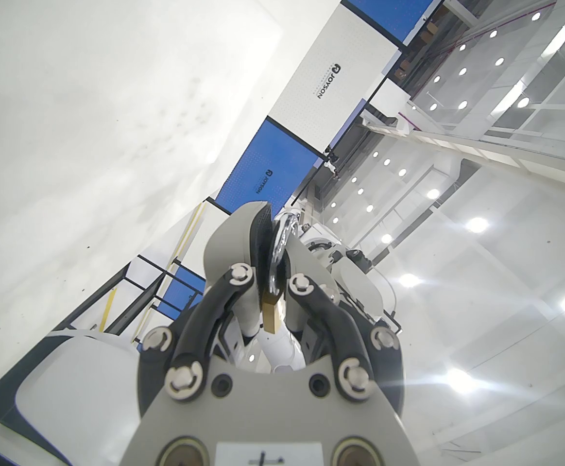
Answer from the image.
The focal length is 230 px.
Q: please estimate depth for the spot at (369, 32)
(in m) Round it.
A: 2.46
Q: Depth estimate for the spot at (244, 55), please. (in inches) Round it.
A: 9
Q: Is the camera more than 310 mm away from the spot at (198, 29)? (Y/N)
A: N
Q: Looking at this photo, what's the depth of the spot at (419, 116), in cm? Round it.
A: 862
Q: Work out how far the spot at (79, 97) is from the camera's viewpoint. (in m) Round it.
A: 0.10
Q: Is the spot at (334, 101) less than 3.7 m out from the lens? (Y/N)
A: Y
